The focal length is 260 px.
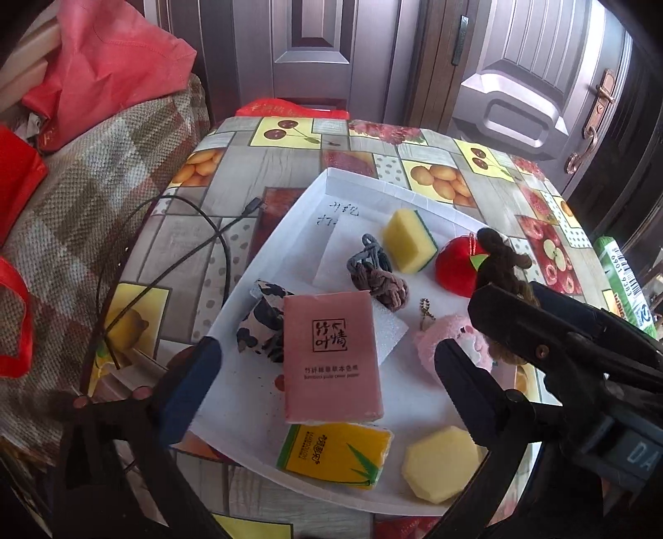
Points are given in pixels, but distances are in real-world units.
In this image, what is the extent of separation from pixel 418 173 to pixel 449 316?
0.884 feet

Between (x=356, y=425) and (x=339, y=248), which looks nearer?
(x=356, y=425)

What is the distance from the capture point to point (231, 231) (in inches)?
11.23

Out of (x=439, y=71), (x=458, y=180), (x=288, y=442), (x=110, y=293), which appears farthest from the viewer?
(x=439, y=71)

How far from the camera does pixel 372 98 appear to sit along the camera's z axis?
2.011ft

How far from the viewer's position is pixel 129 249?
26.6 cm

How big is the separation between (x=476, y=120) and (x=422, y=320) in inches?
29.90

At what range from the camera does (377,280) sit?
0.687 feet

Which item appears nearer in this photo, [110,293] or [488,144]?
[110,293]

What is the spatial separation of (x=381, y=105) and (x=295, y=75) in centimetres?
26.7

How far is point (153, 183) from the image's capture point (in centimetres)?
36.0

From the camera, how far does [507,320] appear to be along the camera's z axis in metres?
0.079

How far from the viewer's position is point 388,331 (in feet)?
0.698

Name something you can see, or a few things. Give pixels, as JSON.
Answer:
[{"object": "pink tissue packet", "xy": [332, 357]}]

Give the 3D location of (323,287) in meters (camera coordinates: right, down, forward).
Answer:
(-0.004, 0.015, 0.237)

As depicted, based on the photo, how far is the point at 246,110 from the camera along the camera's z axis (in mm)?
602

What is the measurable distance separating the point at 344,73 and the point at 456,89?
310 mm

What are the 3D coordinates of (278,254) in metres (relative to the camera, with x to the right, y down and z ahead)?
(-0.049, -0.016, 0.249)
